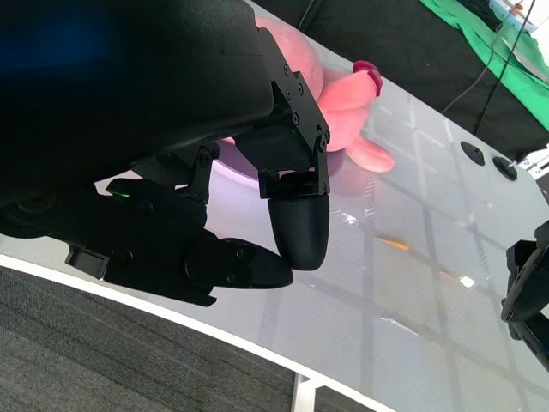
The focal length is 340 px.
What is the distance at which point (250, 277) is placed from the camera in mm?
113

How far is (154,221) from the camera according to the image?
0.092m

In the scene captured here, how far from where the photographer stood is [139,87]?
6.2cm

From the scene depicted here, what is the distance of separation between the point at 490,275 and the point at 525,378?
12.1cm

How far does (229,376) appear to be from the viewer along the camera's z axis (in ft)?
2.938

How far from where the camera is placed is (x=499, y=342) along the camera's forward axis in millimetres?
350

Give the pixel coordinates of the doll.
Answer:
[343,108]

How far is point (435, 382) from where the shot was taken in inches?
10.97

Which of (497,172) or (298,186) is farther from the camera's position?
(497,172)

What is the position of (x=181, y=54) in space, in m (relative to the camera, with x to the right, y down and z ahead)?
(-0.020, -0.031, 0.069)

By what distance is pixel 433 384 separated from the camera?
278 millimetres

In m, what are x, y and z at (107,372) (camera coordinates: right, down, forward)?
(-0.393, 0.383, 0.772)

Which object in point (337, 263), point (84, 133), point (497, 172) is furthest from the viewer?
point (497, 172)

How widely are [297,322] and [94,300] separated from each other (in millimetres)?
771

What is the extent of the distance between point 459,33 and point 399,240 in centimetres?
70.3

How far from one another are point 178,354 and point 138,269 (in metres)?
0.888

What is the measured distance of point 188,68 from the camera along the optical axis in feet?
0.231

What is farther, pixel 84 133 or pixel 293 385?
pixel 293 385
